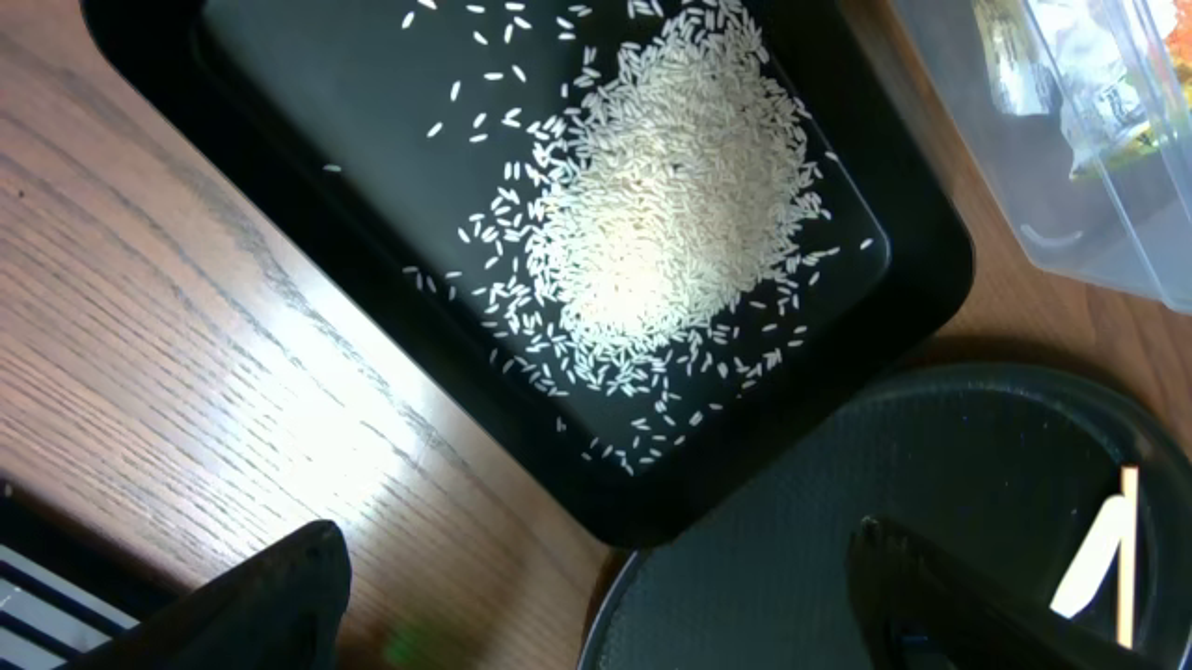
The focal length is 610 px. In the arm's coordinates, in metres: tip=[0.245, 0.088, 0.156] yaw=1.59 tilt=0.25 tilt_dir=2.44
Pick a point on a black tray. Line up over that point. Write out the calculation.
Black tray: pixel (295, 82)
Spot straight below the gripper: (536, 309)
Gap right in the picture ≈ -0.085 m
Gap up in the picture ≈ 0.087 m
Picture right, in the arm's axes = (cos(yaw), sin(yaw)) = (cos(1.59), sin(1.59)) = (-0.019, 1.000)
Picture up, in the arm's axes = (-sin(yaw), cos(yaw)) = (-1.000, -0.019)
Move = gap right × picture right + gap up × picture up = -0.085 × (-0.019, 1.000) + 0.087 × (-1.000, -0.019) = (-0.085, -0.087) m
Target = tip + move = (0.245, 0.088) + (-0.085, -0.087) = (0.160, 0.001) m
Distance to move = √((-0.085)² + (-0.087)²) = 0.122 m
Lined up already (within 0.02 m)? 0.122 ≥ 0.02, so no
